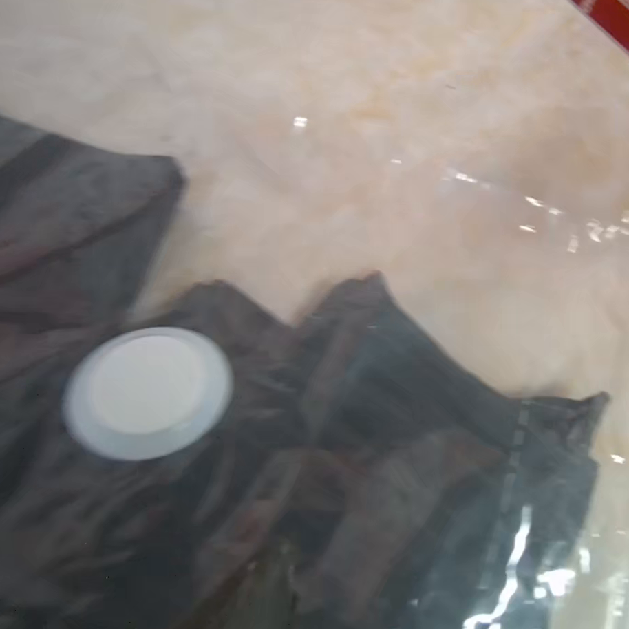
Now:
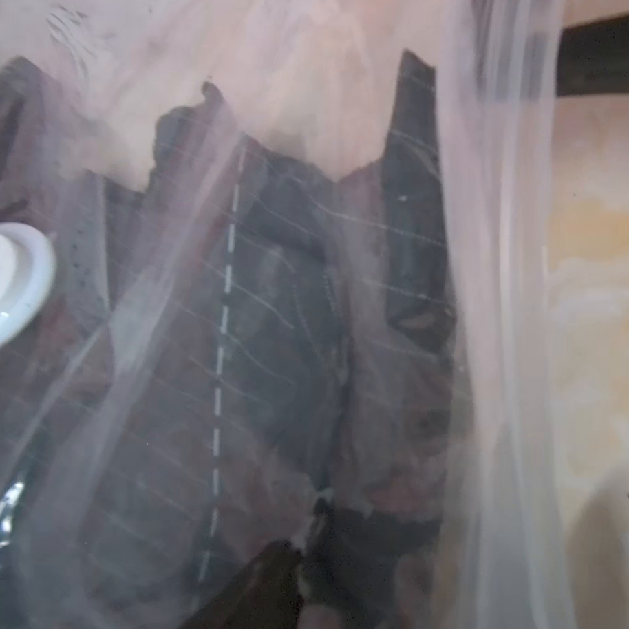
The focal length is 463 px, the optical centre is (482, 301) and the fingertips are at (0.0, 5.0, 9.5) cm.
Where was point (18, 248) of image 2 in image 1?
[208, 364]
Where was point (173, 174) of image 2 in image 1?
[354, 337]
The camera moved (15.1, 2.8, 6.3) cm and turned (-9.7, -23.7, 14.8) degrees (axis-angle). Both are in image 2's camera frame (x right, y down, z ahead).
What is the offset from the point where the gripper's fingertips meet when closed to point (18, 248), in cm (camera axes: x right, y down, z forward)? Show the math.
Match in image 1: (208, 364)
Lens distortion: small
Without the rotation = (208, 364) rotated by (9.7, 23.7, -14.8) degrees = (438, 318)
Parallax in x = 438 - 18 = 420 px
Pixels from centre = 438 - 482 = -44 px
Depth = (focal length * move right - pixels from centre * move ahead) / parallax = (463 * 15.1 - (-44) * 6.3) / 420 = (6991.3 - (-277.2)) / 420 = 7268.5 / 420 = 17.3 cm
Right of the camera = (x - centre x) * depth / focal length = (18 - 482) * 17.3 / 463 = -17.3 cm
Down from the camera = (y - centre y) * depth / focal length = (248 - 301) * 17.3 / 463 = -2.0 cm
From the fingertips = (right, down, depth) - fingertips = (-17.3, -2.0, 17.3) - (0.0, 5.0, 9.5) = (-17.3, -7.0, 7.8) cm
Is that point where the fingertips would close? no
